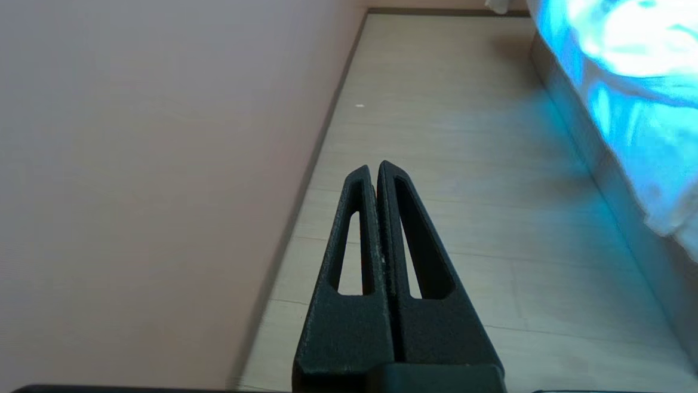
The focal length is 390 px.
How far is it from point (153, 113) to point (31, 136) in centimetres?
15.6

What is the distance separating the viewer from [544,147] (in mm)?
1333

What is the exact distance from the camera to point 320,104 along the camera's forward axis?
131.7 centimetres

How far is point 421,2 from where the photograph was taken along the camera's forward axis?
2.410 metres

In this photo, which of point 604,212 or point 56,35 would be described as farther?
point 604,212

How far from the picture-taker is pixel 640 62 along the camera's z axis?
2.172 feet

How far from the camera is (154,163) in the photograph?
0.446m

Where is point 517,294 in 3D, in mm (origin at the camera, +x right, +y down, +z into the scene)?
(385, 224, 898)

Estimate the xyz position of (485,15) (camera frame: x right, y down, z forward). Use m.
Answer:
(0.831, -1.100, 2.383)

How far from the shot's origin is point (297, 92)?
39.77 inches

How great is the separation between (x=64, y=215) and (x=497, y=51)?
2.054 metres

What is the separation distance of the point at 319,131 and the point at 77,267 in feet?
3.315

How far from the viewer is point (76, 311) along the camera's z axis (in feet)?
1.143

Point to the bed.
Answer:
(627, 202)

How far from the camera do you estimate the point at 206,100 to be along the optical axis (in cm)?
55.5

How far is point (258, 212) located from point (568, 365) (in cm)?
69.0

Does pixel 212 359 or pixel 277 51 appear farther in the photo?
pixel 277 51

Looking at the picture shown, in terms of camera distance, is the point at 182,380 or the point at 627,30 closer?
the point at 182,380
